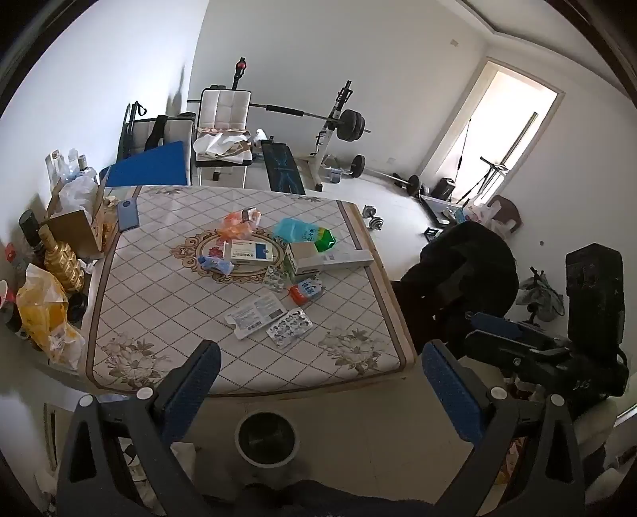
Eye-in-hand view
The picture puts point <223, 143> at a depth of 149 centimetres.
Seen from the camera, point <340, 298> lies further off than point <226, 297> by about 11 centimetres.
Looking at point <489, 141> and point <318, 314>, what sits nearer the lens is point <318, 314>.
The picture puts point <150, 286> at a depth of 50 centimetres.
Going straight from point <223, 143> to point <492, 292> covers 186 centimetres.
The distance between the camera and point <492, 292> comes out to 84 centimetres.
A string stretched from point <150, 286> to point <318, 314> would measure 44 centimetres.
Point <226, 297> and point <340, 298> are 31 centimetres apart.
